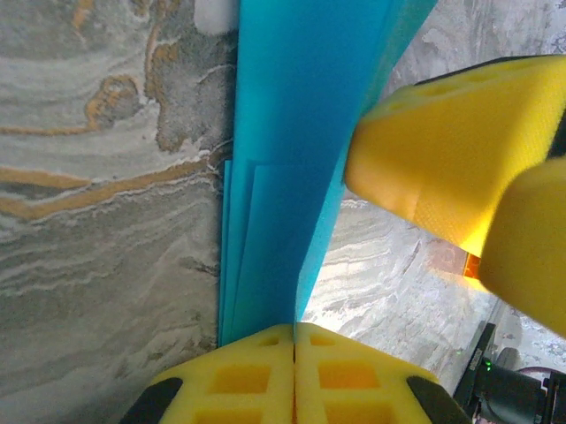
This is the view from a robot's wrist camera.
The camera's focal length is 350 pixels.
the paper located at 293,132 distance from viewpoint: 74 mm
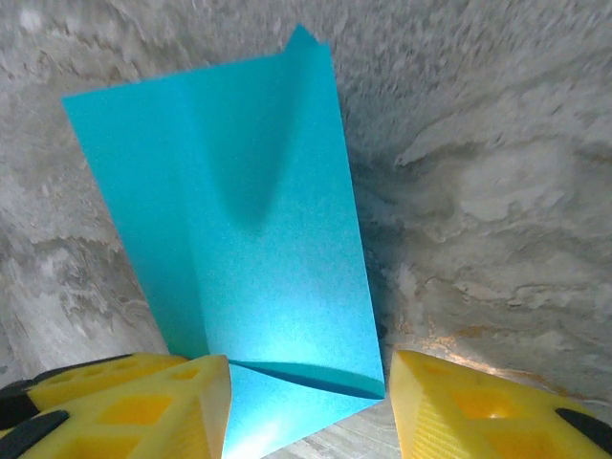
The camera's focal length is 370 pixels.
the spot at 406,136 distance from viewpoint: 95 mm
